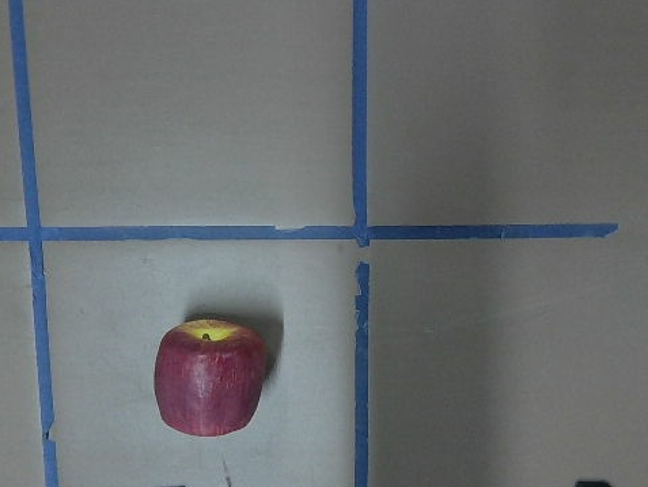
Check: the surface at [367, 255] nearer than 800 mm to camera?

yes

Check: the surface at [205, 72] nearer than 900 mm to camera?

yes

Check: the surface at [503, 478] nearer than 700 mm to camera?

yes

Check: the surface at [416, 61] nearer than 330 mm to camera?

no

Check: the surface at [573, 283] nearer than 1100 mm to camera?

yes

